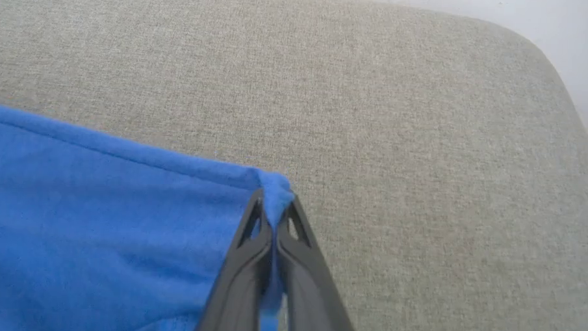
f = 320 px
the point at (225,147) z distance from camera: 199 mm.
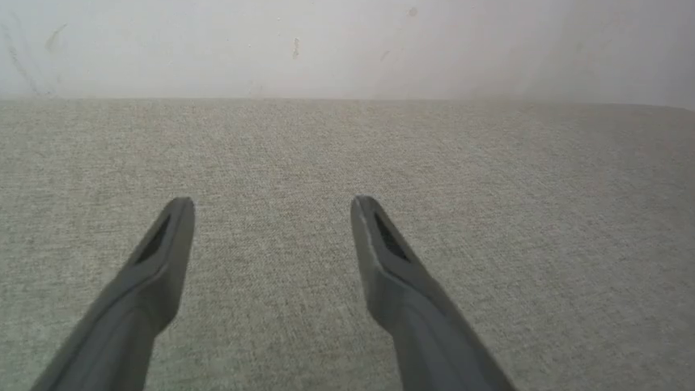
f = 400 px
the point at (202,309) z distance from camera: 132 mm.
